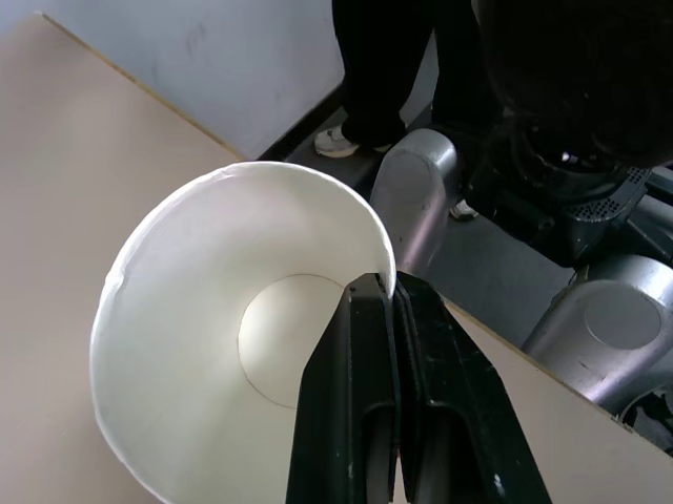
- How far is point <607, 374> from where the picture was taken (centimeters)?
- It's about 31.5cm away.
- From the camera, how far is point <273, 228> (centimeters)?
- I'd say 12.4cm.
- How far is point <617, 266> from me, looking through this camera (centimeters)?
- Somewhere near 30.2cm.
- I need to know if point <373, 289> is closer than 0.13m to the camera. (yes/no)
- yes
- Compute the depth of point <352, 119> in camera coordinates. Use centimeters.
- The depth is 102.3cm.
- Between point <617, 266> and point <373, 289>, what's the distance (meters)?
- 0.296m
